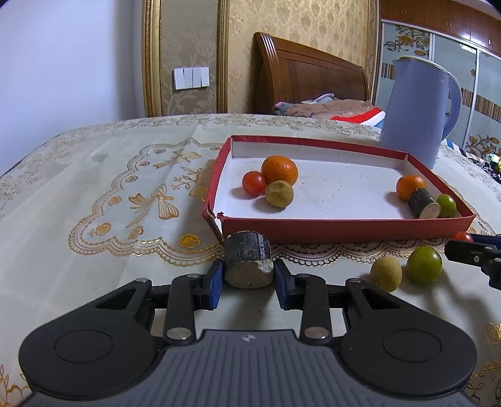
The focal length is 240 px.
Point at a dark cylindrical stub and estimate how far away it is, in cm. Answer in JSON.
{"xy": [247, 252], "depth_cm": 14.3}
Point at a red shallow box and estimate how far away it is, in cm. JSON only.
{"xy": [347, 199], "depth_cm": 26.5}
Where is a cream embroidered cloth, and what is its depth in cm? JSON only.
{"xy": [103, 197], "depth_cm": 25.3}
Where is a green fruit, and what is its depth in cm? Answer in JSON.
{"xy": [423, 269], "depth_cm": 15.2}
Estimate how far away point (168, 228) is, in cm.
21.1
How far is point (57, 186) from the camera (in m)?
0.271
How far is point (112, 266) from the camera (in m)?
0.168
